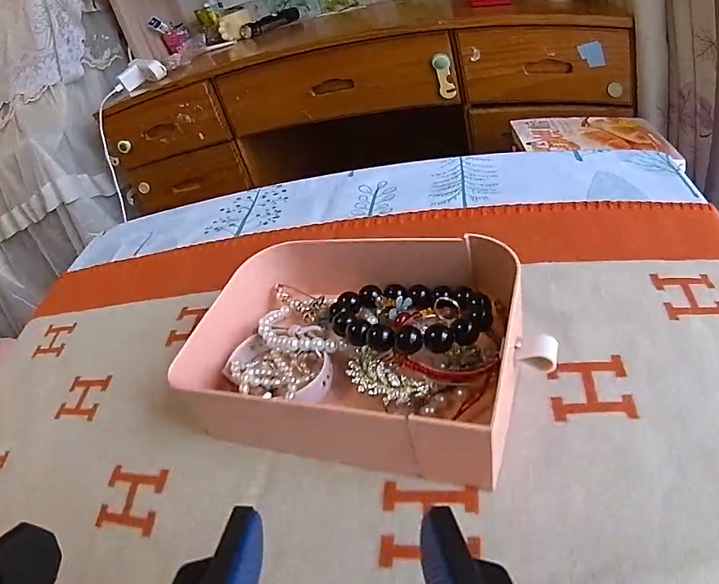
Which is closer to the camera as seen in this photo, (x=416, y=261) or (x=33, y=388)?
(x=416, y=261)

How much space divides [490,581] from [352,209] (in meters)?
0.391

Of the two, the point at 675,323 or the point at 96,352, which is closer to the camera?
the point at 675,323

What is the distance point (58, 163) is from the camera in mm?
1098

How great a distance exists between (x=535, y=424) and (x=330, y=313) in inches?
5.33

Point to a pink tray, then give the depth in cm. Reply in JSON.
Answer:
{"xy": [331, 436], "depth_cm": 22.9}

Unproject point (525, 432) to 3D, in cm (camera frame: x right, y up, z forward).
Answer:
(8.4, -6.7, 23.3)

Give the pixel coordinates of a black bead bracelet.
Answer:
[405,321]

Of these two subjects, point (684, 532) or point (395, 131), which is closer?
point (684, 532)

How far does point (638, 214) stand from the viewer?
35.2 centimetres

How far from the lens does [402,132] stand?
1.096 meters

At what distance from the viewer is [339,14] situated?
4.037ft

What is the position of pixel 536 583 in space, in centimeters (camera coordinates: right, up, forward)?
(7.6, -11.7, 17.3)

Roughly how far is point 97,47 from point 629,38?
1.271 metres

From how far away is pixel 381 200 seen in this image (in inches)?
17.75

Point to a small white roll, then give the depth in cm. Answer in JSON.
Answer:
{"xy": [540, 350], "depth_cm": 23.3}

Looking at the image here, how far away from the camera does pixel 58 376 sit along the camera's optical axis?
370mm

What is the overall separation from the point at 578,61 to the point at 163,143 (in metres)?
0.912

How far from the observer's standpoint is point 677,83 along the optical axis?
2.461ft

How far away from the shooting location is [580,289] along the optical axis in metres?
0.302
